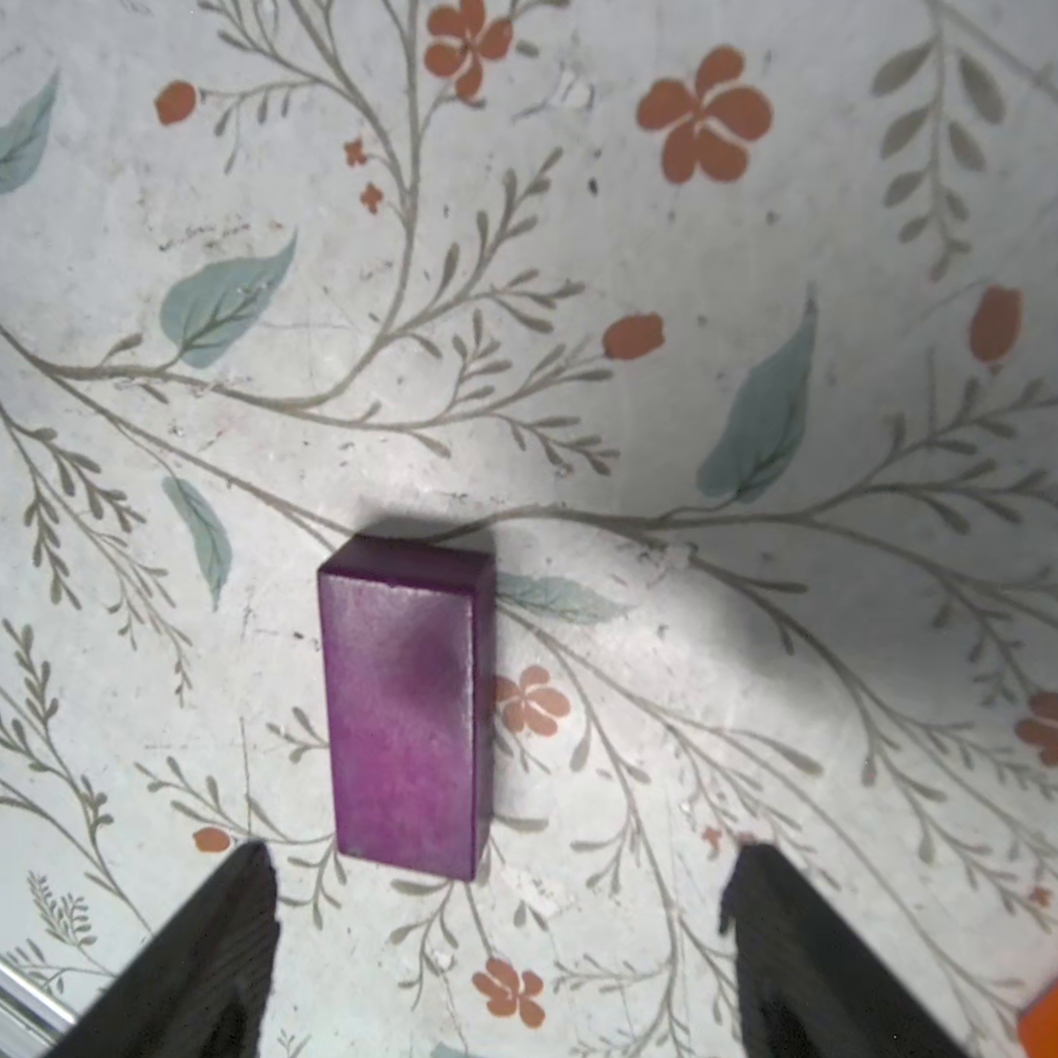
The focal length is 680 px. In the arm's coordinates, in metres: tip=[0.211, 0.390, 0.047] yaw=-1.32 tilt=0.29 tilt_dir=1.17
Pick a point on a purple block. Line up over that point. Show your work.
Purple block: at (408, 714)
Spot straight below the gripper: (562, 723)
Error right in the picture ≈ -0.026 m
Error up in the picture ≈ 0.008 m
Picture right, in the arm's axes = (cos(yaw), sin(yaw)) = (cos(-1.32), sin(-1.32)) = (0.248, -0.969)
Picture up, in the arm's axes = (-sin(yaw), cos(yaw)) = (0.969, 0.248)
Move = error right × picture right + error up × picture up = -0.026 × (0.248, -0.969) + 0.008 × (0.969, 0.248) = (0.001, 0.027) m
Target = tip + move = (0.211, 0.390) + (0.001, 0.027) = (0.212, 0.417) m
Distance to move = √(0.001² + 0.027²) = 0.027 m
Lined up to begin with (within 0.02 m)? 0.027 ≥ 0.02, so no
